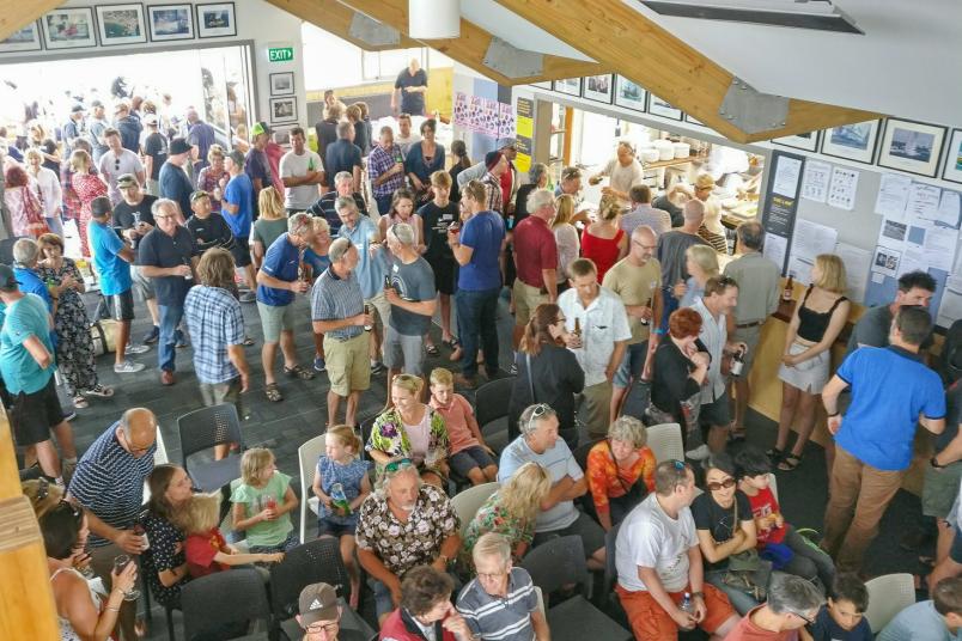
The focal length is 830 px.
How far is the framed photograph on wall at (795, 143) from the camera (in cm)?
646.9
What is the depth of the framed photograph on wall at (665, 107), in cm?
776.6
